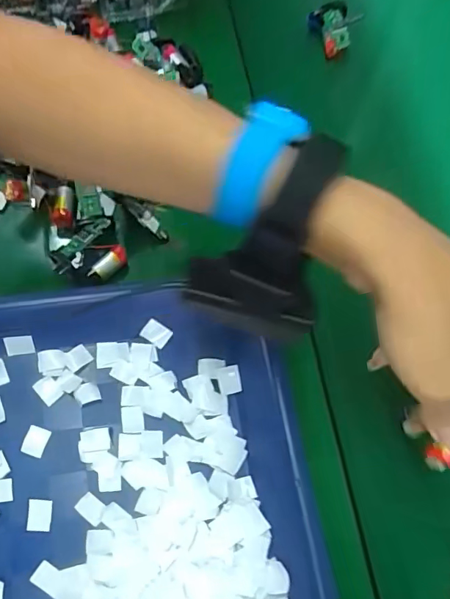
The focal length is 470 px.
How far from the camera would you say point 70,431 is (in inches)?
12.08

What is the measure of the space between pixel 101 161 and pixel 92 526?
0.217 m

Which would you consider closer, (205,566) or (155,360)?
(205,566)

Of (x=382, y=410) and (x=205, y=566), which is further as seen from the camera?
(x=382, y=410)

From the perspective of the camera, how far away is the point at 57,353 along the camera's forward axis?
1.088 feet

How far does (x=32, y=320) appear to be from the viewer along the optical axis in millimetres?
324

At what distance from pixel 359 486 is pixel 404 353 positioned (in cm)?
12.6

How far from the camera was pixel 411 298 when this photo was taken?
228 mm

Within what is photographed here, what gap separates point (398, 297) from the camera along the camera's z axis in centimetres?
23.0

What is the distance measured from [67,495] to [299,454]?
159 millimetres

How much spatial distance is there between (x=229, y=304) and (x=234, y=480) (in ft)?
0.423

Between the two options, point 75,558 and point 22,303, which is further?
point 22,303

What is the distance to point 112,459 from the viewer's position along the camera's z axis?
0.300 meters

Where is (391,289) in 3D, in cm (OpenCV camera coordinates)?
(7.1, -0.1, 23.0)

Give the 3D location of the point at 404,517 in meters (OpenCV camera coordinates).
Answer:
(0.116, 0.144, 0.309)

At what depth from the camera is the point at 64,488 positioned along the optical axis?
28.6 centimetres

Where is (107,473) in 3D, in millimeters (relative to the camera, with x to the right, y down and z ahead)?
(-78, 118, 294)

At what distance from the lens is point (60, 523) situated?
10.85 inches

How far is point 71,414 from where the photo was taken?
312 millimetres

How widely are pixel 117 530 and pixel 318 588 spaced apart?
136mm

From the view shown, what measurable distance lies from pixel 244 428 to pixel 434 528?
136 millimetres
